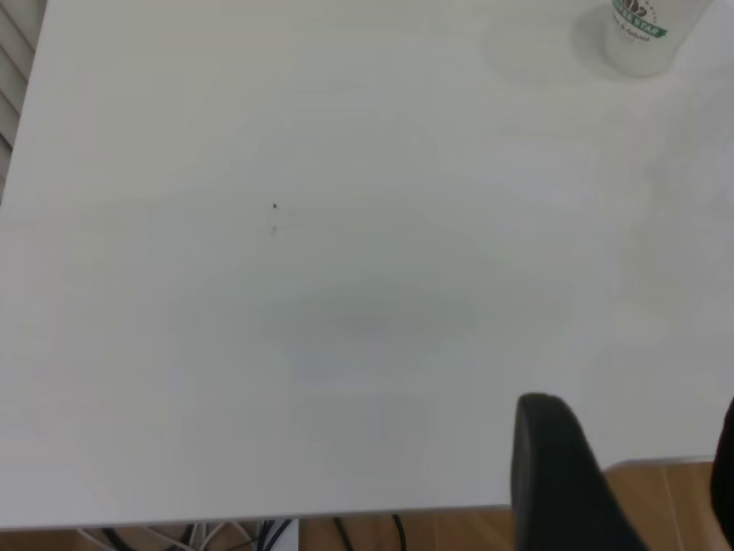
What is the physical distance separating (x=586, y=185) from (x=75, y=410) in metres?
0.41

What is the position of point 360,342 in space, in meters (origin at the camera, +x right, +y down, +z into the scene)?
(-0.010, 0.042, 0.498)

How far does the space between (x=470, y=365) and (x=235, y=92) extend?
1.009 ft

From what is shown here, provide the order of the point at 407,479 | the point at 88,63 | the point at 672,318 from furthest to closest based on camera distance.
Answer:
the point at 88,63
the point at 672,318
the point at 407,479

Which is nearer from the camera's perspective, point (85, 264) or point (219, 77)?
point (85, 264)

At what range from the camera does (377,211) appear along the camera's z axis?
0.55m

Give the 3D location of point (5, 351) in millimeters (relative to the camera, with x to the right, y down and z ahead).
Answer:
(-260, 48, 500)

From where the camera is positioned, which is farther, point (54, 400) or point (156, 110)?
point (156, 110)

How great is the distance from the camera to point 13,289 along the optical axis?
52.1cm

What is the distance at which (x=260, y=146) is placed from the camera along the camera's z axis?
1.882ft

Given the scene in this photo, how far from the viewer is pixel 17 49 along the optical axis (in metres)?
0.64

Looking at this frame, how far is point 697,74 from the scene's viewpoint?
0.60 metres

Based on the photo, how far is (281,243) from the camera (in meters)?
0.53

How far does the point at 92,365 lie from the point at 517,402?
0.968 feet

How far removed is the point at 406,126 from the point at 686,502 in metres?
0.93

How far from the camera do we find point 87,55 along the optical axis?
2.033ft

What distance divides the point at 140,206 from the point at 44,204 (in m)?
0.07

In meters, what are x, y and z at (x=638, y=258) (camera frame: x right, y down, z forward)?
(0.195, -0.019, 0.522)

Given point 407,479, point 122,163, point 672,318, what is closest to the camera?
point 407,479

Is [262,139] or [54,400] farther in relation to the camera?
[262,139]

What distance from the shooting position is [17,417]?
18.86 inches

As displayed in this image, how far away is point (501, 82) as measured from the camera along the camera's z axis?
1.965 ft

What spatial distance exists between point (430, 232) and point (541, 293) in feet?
0.31
